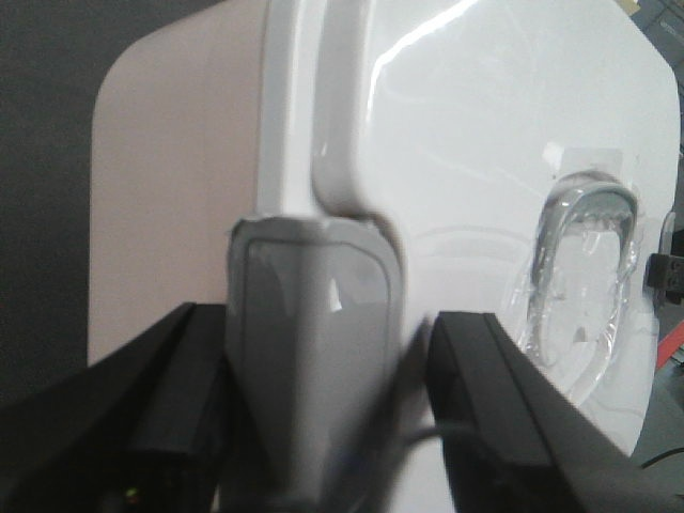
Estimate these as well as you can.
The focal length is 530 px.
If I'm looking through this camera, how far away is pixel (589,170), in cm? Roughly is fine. approx. 17cm
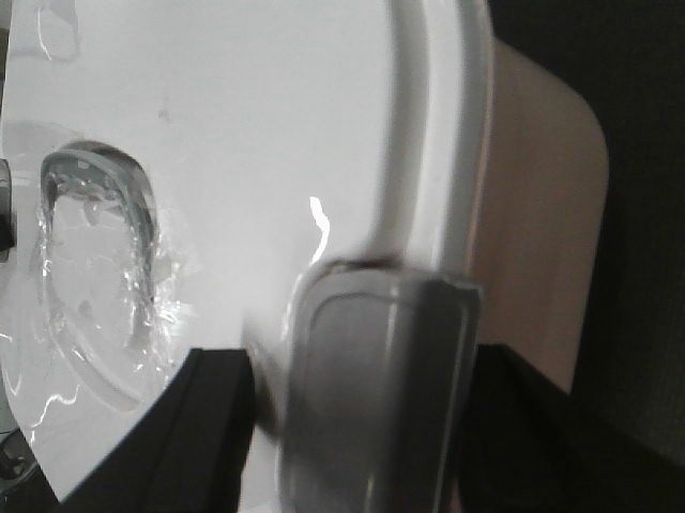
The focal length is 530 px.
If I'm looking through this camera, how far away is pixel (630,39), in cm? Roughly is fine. approx. 21cm
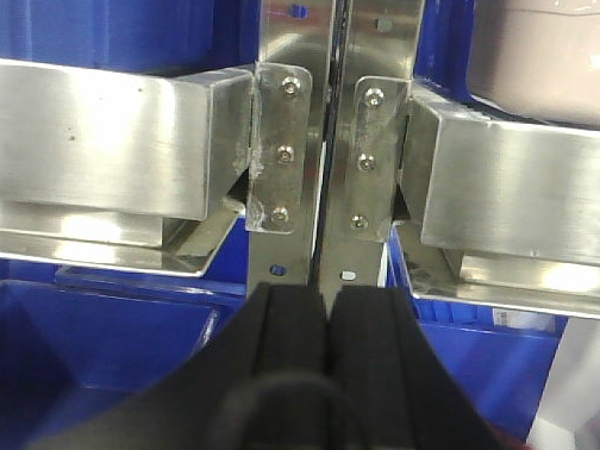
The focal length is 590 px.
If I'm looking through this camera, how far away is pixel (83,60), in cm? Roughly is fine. approx. 37cm
